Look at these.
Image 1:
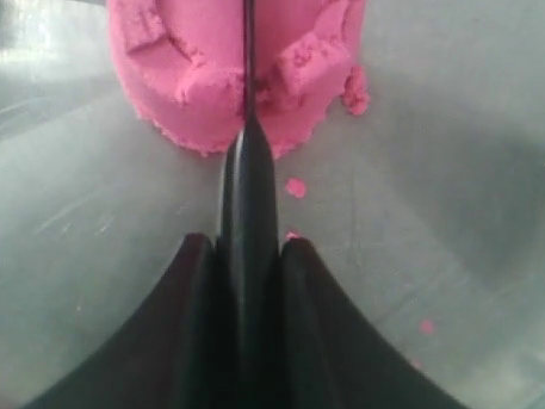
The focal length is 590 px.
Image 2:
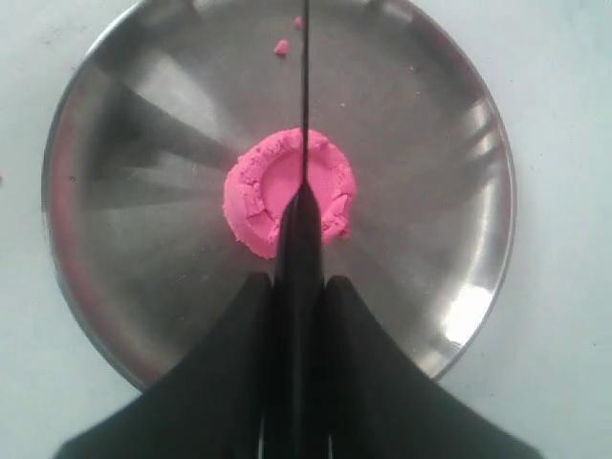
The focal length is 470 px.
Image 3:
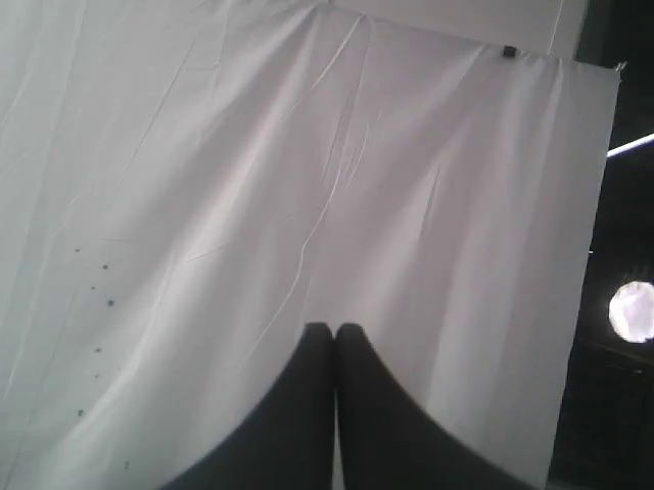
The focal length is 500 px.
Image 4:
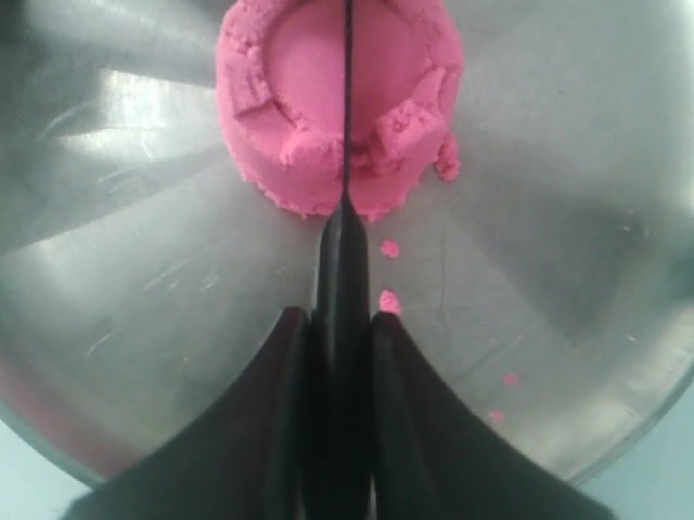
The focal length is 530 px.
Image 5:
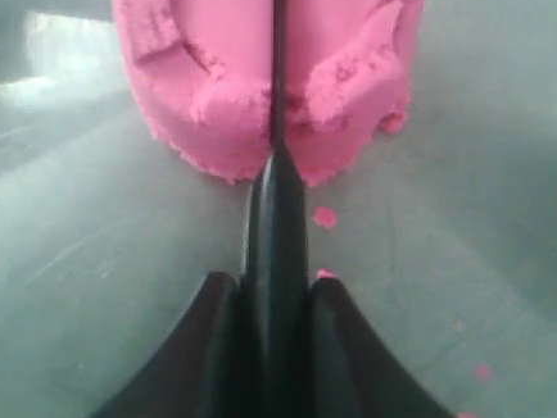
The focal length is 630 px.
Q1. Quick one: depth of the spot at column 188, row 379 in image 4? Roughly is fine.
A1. 0.15 meters

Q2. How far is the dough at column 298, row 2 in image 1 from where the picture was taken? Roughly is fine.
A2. 0.14 meters

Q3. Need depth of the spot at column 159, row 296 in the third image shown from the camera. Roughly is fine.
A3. 0.74 meters

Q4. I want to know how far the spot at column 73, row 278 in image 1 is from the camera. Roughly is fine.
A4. 0.16 meters

